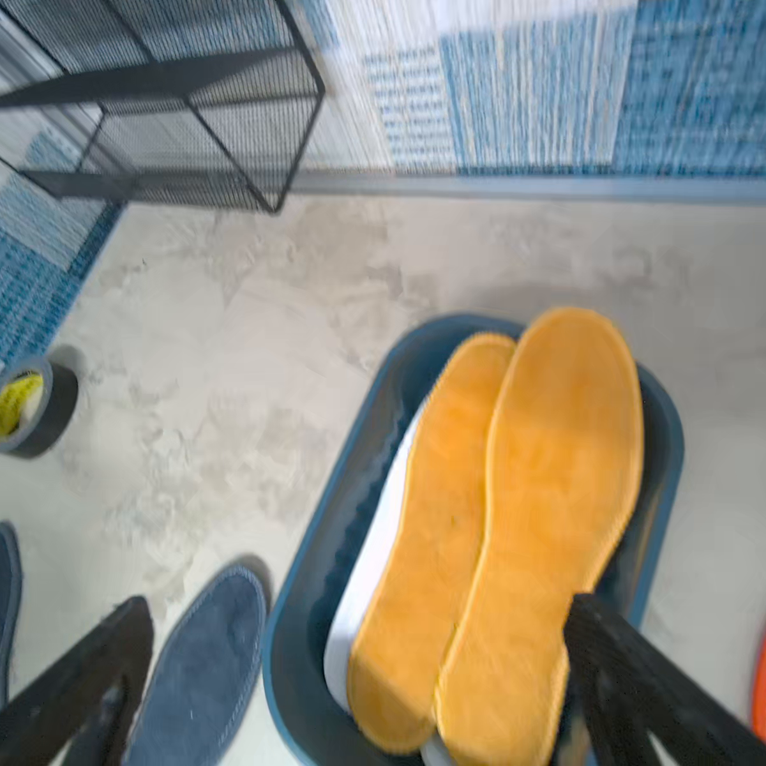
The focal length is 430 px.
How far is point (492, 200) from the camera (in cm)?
37.6
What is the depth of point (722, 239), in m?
0.29
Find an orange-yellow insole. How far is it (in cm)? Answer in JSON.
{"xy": [403, 639], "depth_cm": 25.9}
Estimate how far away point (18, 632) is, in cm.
39.5
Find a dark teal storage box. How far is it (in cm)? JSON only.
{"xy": [318, 729], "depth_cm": 23.5}
